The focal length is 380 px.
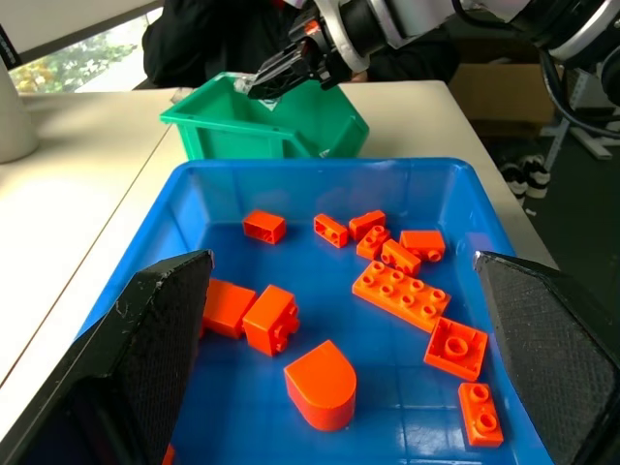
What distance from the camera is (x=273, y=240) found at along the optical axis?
31.0cm

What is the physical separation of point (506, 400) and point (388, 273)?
10.2 centimetres

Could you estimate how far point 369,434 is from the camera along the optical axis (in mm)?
201

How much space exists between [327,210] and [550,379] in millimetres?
260

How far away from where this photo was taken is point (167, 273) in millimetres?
72

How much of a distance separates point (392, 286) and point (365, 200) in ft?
0.280

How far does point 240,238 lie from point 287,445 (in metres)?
0.168

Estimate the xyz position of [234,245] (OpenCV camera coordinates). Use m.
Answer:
(-0.061, 0.010, 0.315)

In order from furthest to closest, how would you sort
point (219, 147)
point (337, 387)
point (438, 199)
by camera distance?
1. point (219, 147)
2. point (438, 199)
3. point (337, 387)

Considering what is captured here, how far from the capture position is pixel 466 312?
0.832 ft

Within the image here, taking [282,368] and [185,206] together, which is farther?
[185,206]

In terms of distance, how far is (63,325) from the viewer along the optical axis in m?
0.269

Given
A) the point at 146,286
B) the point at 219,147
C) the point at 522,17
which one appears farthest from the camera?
the point at 219,147

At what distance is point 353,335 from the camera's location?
244 millimetres

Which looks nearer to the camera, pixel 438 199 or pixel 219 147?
pixel 438 199

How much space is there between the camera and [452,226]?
0.999 feet

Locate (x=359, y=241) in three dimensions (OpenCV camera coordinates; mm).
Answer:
(41, 6, 310)

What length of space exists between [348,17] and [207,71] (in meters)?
0.615

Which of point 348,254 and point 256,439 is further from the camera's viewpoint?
point 348,254

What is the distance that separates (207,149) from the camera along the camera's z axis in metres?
0.355

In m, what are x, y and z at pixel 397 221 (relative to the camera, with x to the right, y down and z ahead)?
(0.074, -0.011, 0.323)

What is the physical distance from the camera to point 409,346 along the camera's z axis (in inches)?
9.27

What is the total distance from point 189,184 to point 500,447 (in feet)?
0.888
